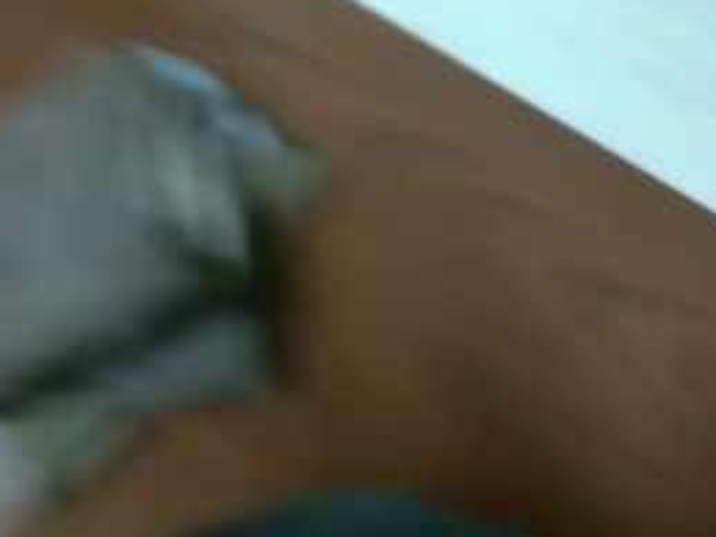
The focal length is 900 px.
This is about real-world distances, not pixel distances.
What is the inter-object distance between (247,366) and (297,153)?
19.6cm

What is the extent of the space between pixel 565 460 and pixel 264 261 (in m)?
0.249

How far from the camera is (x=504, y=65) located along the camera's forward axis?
2.197ft

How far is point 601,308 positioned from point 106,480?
318 mm

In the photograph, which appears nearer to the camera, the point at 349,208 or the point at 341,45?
the point at 349,208

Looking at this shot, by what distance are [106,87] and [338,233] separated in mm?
179

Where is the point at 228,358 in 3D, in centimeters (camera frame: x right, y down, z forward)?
(-7.4, 5.3, 55.0)

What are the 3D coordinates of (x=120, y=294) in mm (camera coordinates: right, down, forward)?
(-126, 15, 513)

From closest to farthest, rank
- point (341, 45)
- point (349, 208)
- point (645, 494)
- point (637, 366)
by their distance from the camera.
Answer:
point (645, 494) → point (637, 366) → point (349, 208) → point (341, 45)

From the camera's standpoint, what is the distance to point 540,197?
2.044ft

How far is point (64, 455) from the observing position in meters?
0.550

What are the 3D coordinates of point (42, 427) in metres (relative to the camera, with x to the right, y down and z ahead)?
(-0.178, 0.092, 0.550)

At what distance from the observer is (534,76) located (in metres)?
0.647

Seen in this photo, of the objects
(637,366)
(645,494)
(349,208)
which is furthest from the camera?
(349,208)

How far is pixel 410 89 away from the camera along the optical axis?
711 millimetres

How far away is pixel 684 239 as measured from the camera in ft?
1.898

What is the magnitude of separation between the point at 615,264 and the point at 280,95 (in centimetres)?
30.8

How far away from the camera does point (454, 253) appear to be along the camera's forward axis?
0.609 metres

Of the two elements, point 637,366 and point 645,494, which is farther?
point 637,366

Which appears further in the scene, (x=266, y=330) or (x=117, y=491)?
(x=266, y=330)

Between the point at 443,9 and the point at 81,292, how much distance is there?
0.342 m

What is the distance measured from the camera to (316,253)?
0.631 meters

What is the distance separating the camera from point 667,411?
50.9cm
